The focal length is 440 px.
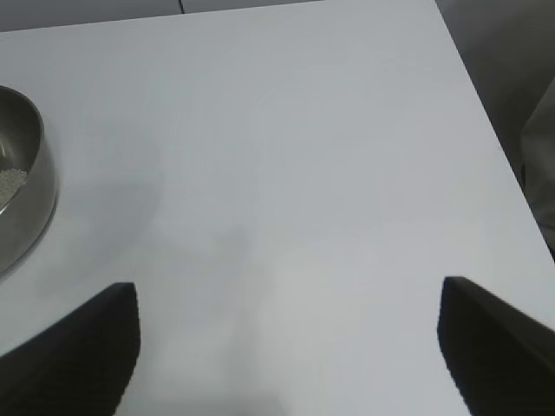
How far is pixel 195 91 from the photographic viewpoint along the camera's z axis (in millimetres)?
498

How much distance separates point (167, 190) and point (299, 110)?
0.539 feet

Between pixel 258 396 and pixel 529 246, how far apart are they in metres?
0.243

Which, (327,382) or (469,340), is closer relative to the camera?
(469,340)

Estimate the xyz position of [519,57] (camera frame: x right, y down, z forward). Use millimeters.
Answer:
(363, -215, 683)

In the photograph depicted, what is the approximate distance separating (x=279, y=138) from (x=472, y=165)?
0.606 feet

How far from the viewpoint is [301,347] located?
31.6 cm

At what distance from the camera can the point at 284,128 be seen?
0.457m

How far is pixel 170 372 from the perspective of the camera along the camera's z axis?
30.7 centimetres

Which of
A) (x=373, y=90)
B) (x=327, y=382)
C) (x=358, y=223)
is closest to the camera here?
(x=327, y=382)

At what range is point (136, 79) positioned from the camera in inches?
20.24

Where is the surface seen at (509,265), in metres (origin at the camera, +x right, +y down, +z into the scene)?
(0.179, 0.053, 0.351)

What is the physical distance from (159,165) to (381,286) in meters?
0.234

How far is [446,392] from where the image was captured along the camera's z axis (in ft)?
0.966

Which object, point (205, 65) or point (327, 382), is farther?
point (205, 65)

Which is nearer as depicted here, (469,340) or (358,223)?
(469,340)

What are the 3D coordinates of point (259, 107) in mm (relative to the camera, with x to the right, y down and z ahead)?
(-22, -99, 479)

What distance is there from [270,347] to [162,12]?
1.667 feet

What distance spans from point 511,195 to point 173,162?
0.310m

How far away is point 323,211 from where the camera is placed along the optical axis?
389 mm

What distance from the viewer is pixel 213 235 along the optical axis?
1.237 ft

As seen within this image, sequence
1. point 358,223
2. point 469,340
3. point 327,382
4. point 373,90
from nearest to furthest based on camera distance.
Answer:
point 469,340, point 327,382, point 358,223, point 373,90

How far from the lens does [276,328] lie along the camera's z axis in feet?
1.067
